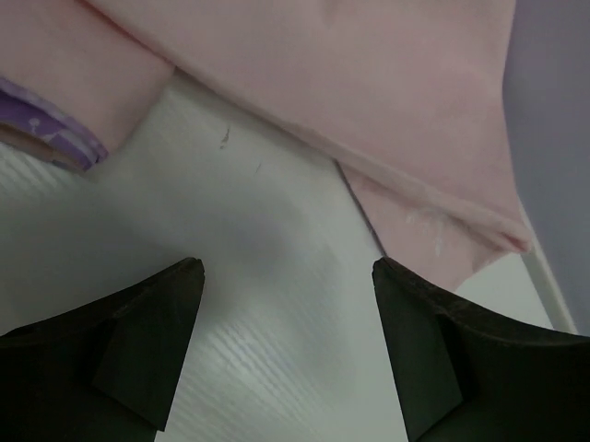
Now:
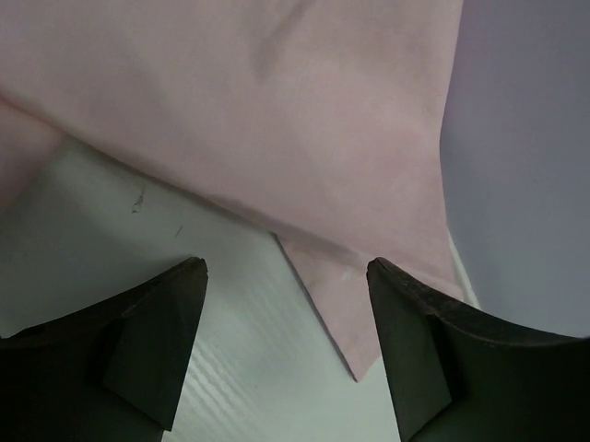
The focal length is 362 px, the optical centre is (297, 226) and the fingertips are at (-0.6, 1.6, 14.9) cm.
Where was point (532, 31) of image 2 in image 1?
out of view
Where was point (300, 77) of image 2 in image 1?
[364, 21]
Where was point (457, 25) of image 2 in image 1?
out of view
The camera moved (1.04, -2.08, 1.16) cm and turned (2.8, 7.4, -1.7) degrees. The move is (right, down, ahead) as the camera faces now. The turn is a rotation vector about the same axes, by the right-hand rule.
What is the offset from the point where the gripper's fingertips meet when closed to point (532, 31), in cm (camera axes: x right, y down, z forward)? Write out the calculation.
Match in image 1: out of view, so can't triangulate
Estimated depth ≈ 16.7 cm
Right of the camera ≈ 11.0 cm
Down from the camera ≈ -9.1 cm
From the fingertips = (right, down, depth) - fingertips = (11.0, -9.1, 16.7) - (-0.6, 1.6, 14.9) = (11.6, -10.7, 1.8) cm
Between the fingers? no
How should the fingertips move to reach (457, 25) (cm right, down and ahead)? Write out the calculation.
Match in image 1: out of view, so can't triangulate
Estimated depth ≈ 18.6 cm
Right of the camera ≈ 8.3 cm
Down from the camera ≈ -10.5 cm
From the fingertips = (right, down, depth) - fingertips = (8.3, -10.5, 18.6) - (-0.6, 1.6, 14.9) = (8.9, -12.1, 3.7) cm
Between the fingers? no
